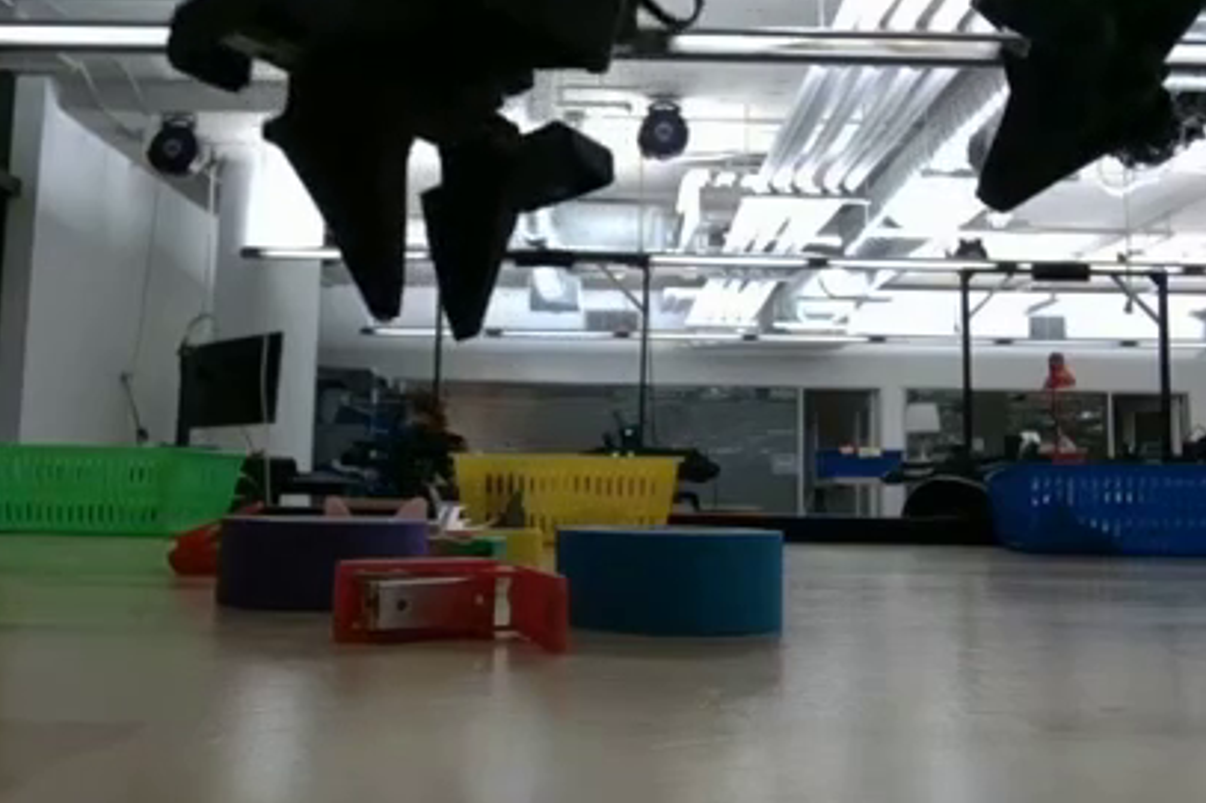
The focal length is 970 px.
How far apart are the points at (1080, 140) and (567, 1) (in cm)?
34.7
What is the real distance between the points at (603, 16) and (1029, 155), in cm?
28.8
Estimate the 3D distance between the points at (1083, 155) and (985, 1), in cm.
12.0
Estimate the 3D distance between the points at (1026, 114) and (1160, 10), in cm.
7.4
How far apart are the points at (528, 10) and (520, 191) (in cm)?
8.2
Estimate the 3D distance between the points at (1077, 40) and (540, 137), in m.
0.246
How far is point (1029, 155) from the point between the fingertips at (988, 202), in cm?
4.1
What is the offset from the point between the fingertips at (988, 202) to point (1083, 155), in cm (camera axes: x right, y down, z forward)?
4.5, -2.2, -1.9
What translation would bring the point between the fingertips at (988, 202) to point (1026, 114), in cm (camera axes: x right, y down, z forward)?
0.6, -4.0, -3.5
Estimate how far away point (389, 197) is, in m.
0.334
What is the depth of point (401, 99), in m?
0.324
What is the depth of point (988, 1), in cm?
46.0
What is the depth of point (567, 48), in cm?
34.4
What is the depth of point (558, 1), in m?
0.318
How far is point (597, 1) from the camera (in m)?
0.331
